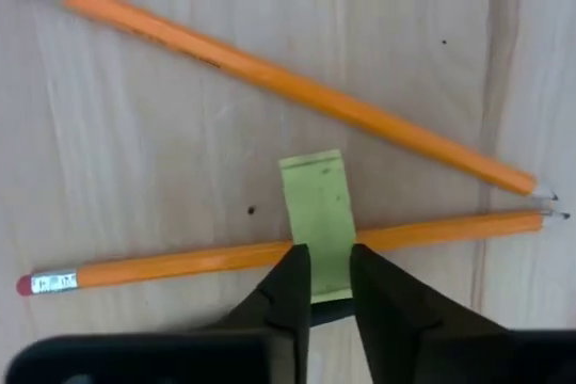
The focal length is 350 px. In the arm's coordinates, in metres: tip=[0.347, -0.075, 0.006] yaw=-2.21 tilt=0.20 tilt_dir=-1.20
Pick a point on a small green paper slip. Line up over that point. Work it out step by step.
Small green paper slip: pixel (317, 197)
Going straight down, the gripper lands at: (327, 255)
Error right in the picture: about -0.004 m
Error up in the picture: about 0.018 m
Picture right, in the arm's axes = (cos(yaw), sin(yaw)) = (cos(-2.21), sin(-2.21)) = (-0.597, -0.803)
Picture up, in the arm's axes = (-sin(yaw), cos(yaw)) = (0.803, -0.597)
Move = error right * picture right + error up * picture up = -0.004 * (-0.597, -0.803) + 0.018 * (0.803, -0.597) = (0.017, -0.008) m
New position = tip + move = (0.347, -0.075) + (0.017, -0.008) = (0.364, -0.083) m
Distance to move = sqrt(0.017^2 + (-0.008)^2) = 0.019 m
Lined up to begin with (within 0.02 m)? 0.019 < 0.02, so yes
